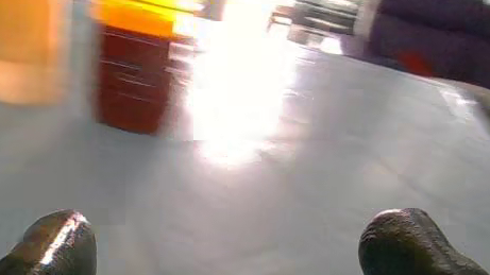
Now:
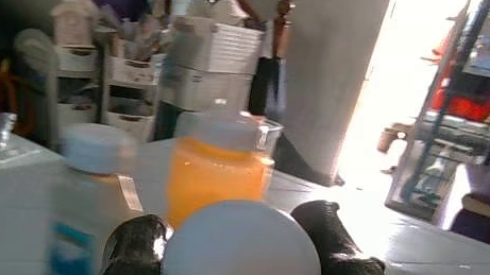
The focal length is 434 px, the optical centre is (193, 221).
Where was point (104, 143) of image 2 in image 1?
out of view
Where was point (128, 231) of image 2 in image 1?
on the gripper
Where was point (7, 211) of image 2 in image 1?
out of view
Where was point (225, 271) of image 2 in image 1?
out of view
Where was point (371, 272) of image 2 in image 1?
on the gripper
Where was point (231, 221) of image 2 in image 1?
out of view
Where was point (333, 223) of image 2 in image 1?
on the gripper
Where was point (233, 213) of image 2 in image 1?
out of view
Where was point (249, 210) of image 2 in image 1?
out of view
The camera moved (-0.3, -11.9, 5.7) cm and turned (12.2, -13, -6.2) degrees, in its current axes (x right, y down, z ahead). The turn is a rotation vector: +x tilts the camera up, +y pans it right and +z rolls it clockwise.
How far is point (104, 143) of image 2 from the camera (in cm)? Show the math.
Match in image 1: out of view, so can't triangulate
Depth by eye ≈ 22.6 cm
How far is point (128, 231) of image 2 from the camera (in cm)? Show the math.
Match in image 1: it moves with the camera, so can't triangulate
Depth by eye ≈ 8.6 cm
